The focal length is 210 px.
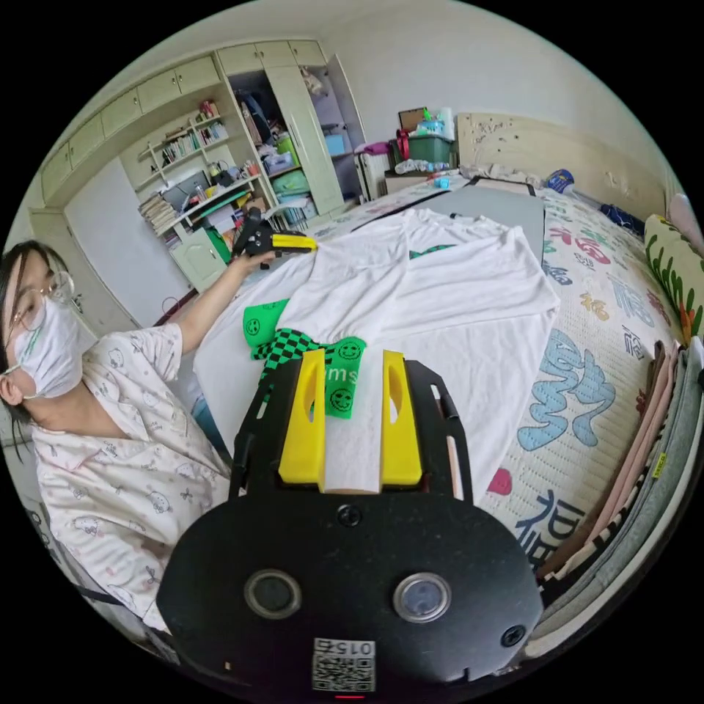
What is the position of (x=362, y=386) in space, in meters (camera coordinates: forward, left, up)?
(0.233, -0.012, -0.032)

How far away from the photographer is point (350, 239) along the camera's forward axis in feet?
1.822

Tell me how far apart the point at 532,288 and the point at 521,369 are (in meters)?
0.169

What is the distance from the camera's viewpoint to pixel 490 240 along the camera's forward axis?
377mm

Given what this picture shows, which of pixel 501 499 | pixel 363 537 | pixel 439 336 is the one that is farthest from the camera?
pixel 439 336

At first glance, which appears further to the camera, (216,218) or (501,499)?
(216,218)

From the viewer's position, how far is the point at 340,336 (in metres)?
0.274

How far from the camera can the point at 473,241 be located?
1.270ft

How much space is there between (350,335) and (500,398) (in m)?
0.198

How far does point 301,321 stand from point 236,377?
5.56 inches

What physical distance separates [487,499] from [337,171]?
12.195ft

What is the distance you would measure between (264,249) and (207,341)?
0.864ft

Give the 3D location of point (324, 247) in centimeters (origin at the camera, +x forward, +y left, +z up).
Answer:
(55.6, 8.0, 32.1)

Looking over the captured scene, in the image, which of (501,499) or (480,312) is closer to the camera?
(501,499)

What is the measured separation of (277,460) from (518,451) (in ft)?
0.781

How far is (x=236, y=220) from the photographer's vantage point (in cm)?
209.7

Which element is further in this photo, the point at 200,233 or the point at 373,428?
the point at 200,233

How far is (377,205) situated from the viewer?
89.2 cm

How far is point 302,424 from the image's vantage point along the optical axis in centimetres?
7.6

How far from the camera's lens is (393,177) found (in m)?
1.609

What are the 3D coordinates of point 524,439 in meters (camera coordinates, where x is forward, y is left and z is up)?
(0.171, -0.191, -0.091)

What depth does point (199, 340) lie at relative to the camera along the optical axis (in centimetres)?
44.0

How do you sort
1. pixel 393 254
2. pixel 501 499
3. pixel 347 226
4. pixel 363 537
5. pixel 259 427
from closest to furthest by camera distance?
1. pixel 363 537
2. pixel 259 427
3. pixel 501 499
4. pixel 393 254
5. pixel 347 226
